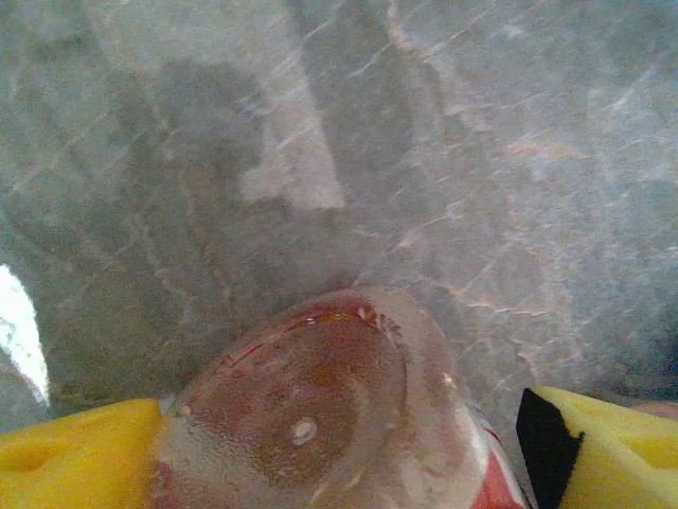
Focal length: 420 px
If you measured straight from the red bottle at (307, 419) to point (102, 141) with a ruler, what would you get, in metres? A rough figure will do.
0.07 metres
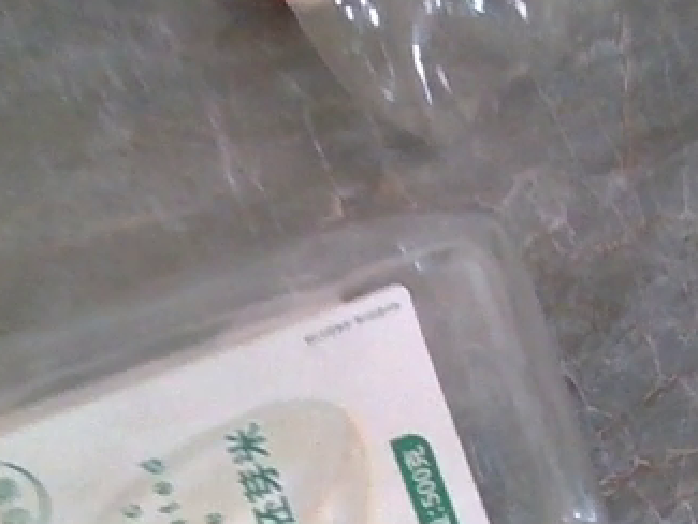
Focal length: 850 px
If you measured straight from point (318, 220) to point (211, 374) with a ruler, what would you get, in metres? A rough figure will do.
0.07 metres
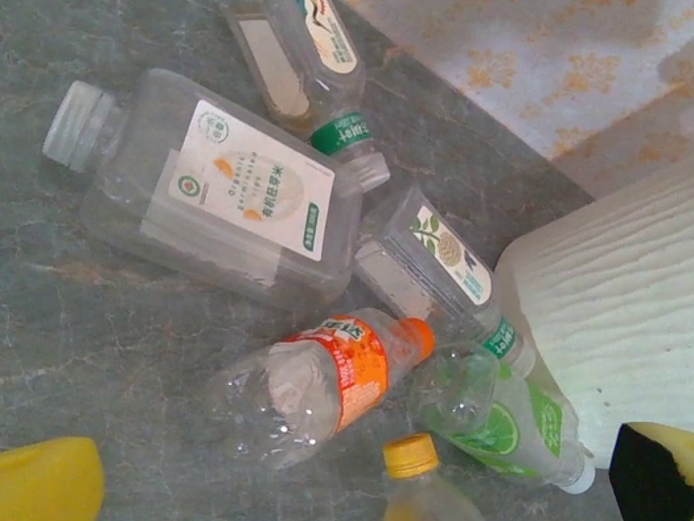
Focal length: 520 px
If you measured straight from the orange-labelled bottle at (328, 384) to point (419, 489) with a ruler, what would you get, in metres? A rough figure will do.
0.10 metres
